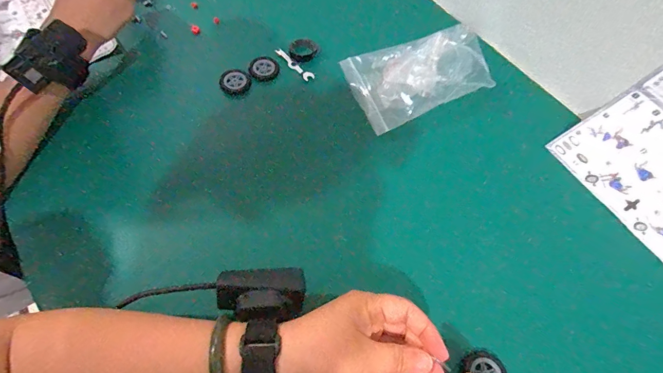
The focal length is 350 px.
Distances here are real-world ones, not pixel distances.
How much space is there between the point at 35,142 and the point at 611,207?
0.615m

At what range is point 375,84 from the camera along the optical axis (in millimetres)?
434

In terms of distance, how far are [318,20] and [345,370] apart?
570 millimetres

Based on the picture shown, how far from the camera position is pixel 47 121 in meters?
0.350

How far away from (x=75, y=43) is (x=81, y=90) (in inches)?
2.29

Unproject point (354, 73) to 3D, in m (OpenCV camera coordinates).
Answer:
(0.027, -0.140, 0.435)

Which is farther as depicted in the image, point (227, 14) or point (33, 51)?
point (227, 14)

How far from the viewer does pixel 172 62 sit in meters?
0.489

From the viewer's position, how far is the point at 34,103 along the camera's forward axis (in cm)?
33.0

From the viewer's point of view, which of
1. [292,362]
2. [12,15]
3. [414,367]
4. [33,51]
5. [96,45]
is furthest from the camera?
[12,15]

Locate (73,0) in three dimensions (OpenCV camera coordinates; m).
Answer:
(-0.278, -0.200, 0.358)

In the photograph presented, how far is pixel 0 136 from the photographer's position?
31.3cm

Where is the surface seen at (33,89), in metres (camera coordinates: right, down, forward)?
(-0.288, -0.093, 0.320)

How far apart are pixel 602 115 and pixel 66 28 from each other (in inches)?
22.94

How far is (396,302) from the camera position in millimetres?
273

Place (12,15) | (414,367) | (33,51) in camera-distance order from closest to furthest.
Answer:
(414,367), (33,51), (12,15)

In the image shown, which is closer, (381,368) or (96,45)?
(381,368)

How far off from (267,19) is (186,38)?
141 mm

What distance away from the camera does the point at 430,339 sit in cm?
26.8

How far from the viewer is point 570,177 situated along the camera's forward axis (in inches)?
16.44

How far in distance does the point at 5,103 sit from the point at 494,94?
52.5 cm

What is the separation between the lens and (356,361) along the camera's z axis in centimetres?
24.6

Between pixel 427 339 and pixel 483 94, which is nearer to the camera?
pixel 427 339
